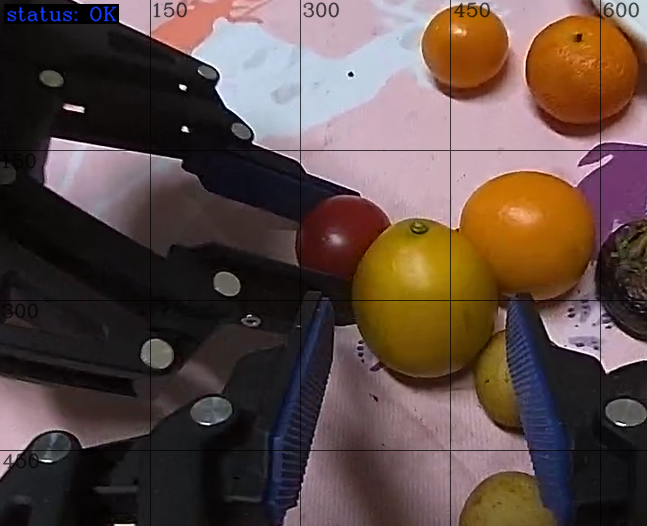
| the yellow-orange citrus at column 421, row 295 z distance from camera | 12.5 cm |
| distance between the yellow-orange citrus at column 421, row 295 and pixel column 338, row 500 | 6.2 cm |
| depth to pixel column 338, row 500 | 14.0 cm |
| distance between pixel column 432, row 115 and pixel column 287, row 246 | 8.0 cm |
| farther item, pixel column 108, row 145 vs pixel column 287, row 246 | pixel column 287, row 246 |
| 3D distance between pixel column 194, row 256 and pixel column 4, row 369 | 5.7 cm |
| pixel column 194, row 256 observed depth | 13.8 cm |
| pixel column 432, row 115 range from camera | 21.2 cm |
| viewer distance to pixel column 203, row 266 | 13.7 cm |
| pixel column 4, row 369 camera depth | 10.3 cm |
